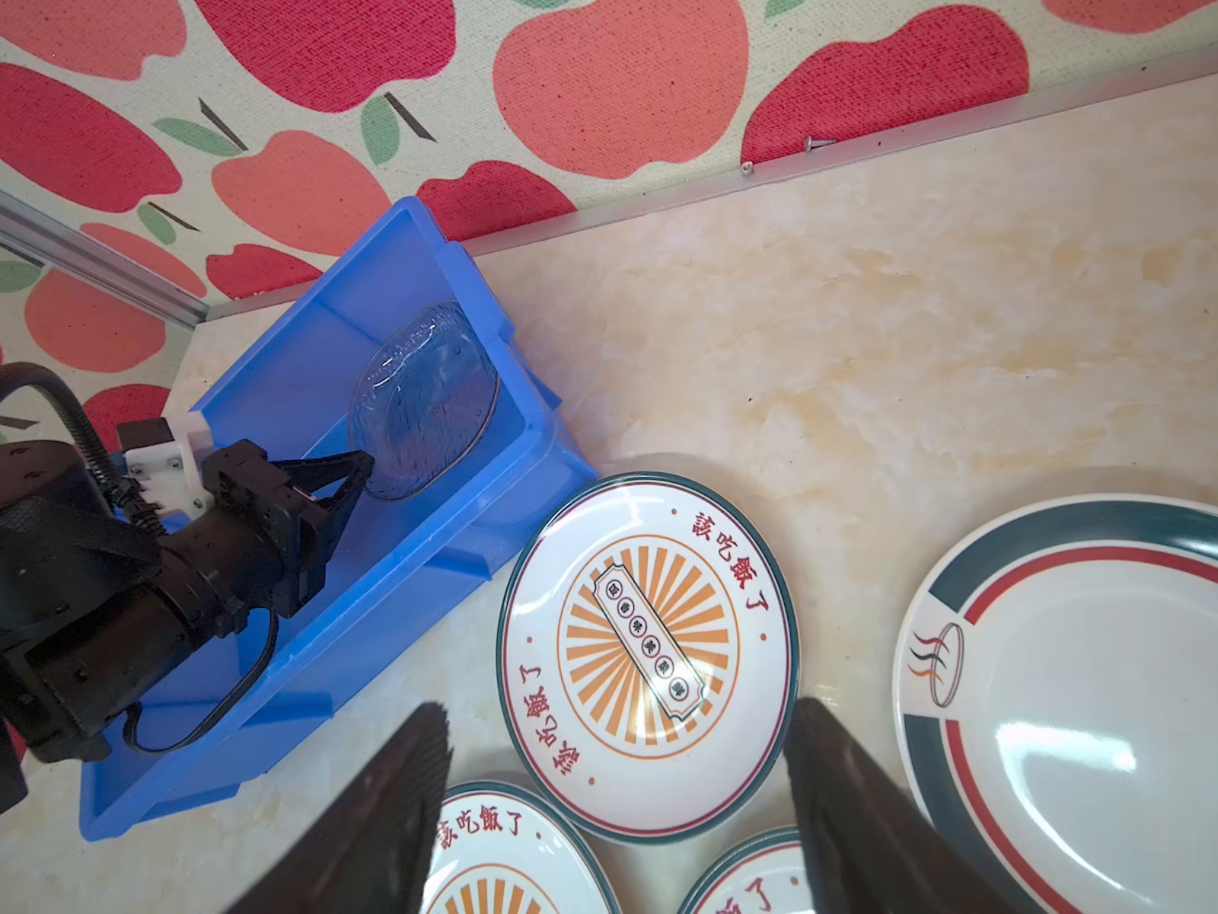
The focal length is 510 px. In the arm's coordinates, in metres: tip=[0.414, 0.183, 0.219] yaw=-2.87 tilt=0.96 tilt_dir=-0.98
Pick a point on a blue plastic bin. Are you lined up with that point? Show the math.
Blue plastic bin: at (422, 550)
Spot straight below the gripper: (767, 697)
Gap right in the picture: about -0.157 m
Gap up in the picture: about 0.067 m
Picture right, in the arm's axes = (cos(yaw), sin(yaw)) = (cos(-2.87), sin(-2.87)) = (-0.963, -0.268)
Picture up, in the arm's axes = (-sin(yaw), cos(yaw)) = (0.268, -0.963)
Move = gap right * picture right + gap up * picture up = -0.157 * (-0.963, -0.268) + 0.067 * (0.268, -0.963) = (0.169, -0.022) m
Goal = tip + move = (0.414, 0.183) + (0.169, -0.022) = (0.583, 0.161) m
Distance to move = sqrt(0.169^2 + (-0.022)^2) = 0.170 m
Lined up (within 0.02 m)? 0.170 >= 0.02, so no
